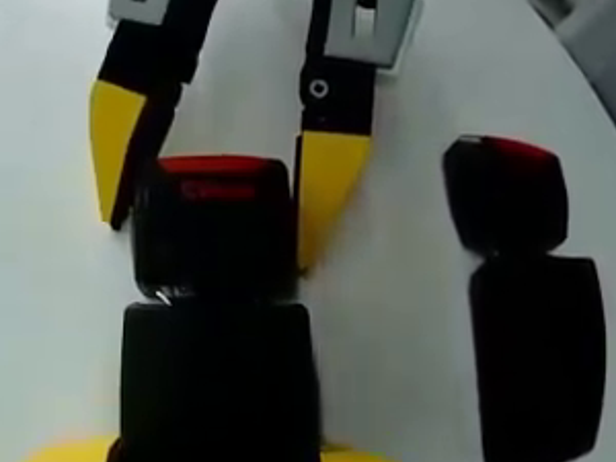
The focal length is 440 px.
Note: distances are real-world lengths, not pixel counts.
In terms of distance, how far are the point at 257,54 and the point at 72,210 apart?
0.116 metres

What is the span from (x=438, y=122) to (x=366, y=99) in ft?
0.292

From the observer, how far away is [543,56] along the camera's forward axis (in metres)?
0.259

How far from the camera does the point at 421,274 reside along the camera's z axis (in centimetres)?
16.3

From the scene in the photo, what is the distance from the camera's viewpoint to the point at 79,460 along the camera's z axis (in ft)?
0.261

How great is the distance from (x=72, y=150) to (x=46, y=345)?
0.082 m

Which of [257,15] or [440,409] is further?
[257,15]

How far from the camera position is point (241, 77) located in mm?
191

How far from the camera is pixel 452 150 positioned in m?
0.170

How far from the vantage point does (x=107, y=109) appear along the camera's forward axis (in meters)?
0.125

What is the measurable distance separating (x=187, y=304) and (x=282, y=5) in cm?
18.4

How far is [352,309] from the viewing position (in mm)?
151

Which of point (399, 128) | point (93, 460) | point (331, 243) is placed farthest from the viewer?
point (399, 128)

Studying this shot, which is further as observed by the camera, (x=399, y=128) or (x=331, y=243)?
(x=399, y=128)

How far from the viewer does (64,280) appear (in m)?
0.134

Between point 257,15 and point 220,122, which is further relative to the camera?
point 257,15

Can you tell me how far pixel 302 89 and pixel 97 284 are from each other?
94 millimetres

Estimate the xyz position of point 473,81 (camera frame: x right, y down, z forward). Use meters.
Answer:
(0.096, -0.082, 0.224)

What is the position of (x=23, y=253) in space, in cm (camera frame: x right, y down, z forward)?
(-10.3, 0.8, 13.5)

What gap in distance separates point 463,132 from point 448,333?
3.95 inches

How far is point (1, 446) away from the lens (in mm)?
104

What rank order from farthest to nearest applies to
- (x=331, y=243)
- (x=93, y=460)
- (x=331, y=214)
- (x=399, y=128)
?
(x=399, y=128) → (x=331, y=243) → (x=331, y=214) → (x=93, y=460)

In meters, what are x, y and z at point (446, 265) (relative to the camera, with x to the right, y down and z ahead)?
(0.056, 0.013, 0.167)
